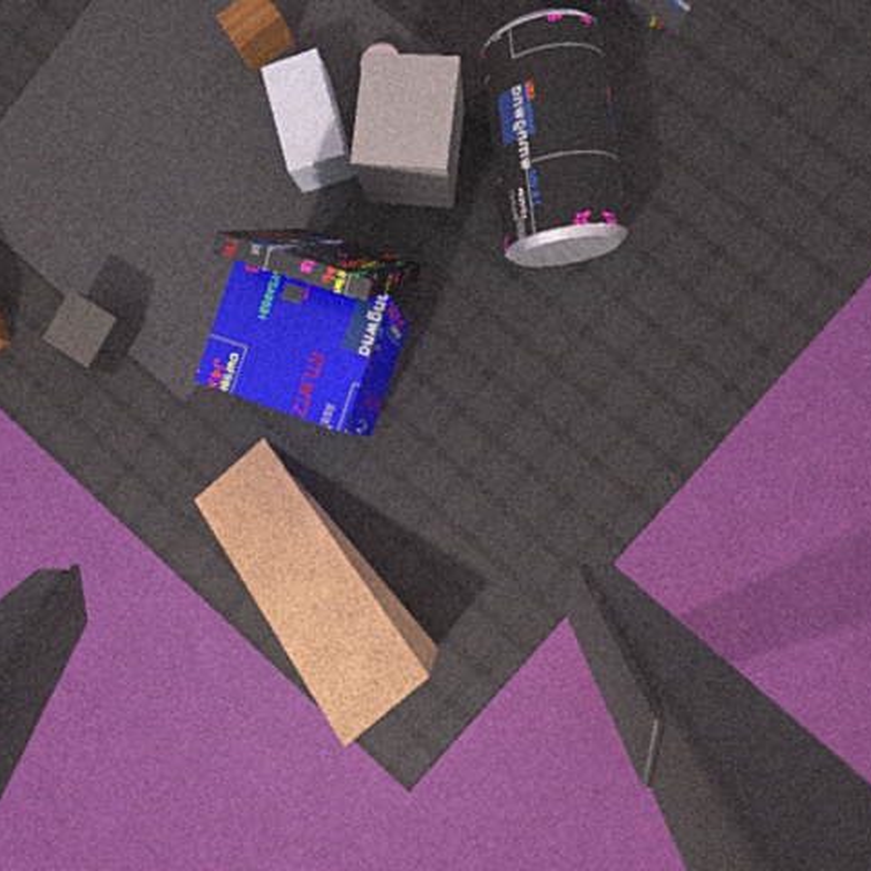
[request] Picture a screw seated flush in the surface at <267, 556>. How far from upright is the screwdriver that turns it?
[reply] approximately 21 degrees
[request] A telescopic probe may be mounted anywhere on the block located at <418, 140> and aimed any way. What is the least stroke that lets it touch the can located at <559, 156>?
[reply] approximately 1.3 cm
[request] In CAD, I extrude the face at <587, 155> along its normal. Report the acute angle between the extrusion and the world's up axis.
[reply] approximately 24 degrees
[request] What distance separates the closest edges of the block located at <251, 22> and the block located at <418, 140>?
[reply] approximately 7.1 cm
